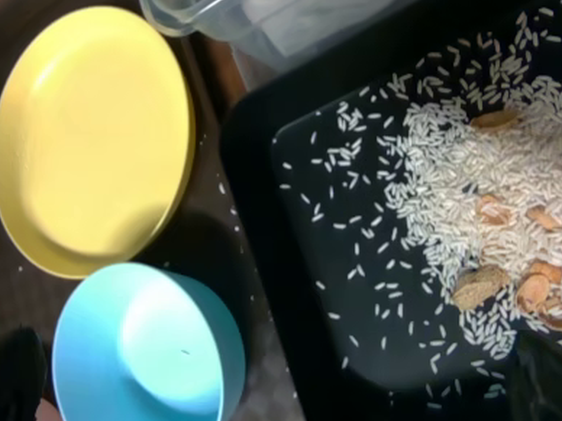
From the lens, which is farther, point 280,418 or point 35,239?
point 35,239

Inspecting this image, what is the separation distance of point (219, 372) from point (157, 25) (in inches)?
6.26

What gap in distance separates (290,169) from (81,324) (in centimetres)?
15.3

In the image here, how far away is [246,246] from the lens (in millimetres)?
234

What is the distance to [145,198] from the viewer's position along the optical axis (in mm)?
305

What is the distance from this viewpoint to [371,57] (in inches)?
9.01

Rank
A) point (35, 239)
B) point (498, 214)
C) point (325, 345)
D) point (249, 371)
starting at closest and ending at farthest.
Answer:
1. point (498, 214)
2. point (325, 345)
3. point (249, 371)
4. point (35, 239)

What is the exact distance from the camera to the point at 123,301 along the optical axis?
289mm

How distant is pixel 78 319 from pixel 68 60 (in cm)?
18.7

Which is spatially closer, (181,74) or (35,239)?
(181,74)

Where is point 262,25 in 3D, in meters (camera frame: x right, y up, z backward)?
(-0.008, 0.084, -0.210)

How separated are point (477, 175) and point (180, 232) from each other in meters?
0.174

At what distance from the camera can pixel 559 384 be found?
8.3 centimetres

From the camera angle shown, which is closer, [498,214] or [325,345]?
[498,214]

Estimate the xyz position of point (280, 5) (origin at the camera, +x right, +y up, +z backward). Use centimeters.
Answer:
(0.0, 8.7, -19.6)

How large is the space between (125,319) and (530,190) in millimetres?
240

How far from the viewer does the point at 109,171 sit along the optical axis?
1.049 ft

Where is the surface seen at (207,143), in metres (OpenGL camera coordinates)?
(-0.045, 0.041, -0.288)

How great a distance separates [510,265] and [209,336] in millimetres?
145

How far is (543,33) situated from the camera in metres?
0.212

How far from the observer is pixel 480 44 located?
0.224 metres

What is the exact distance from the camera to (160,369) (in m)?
0.295

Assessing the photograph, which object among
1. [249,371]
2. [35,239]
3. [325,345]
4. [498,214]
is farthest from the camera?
[35,239]
